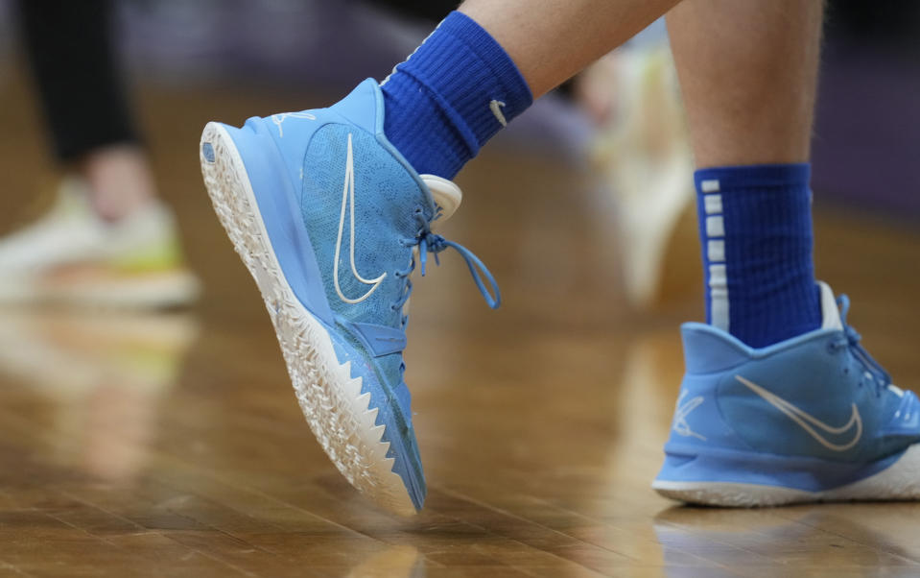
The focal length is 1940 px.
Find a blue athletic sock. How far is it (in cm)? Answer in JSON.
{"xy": [759, 251], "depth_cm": 139.4}
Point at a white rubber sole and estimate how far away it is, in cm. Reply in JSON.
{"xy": [302, 339], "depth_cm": 125.7}
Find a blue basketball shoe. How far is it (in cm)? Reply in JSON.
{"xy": [339, 271], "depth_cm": 127.4}
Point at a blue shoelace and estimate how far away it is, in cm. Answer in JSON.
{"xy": [436, 248], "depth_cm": 132.6}
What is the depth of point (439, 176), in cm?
130.0
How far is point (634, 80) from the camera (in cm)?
248.3
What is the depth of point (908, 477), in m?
1.40
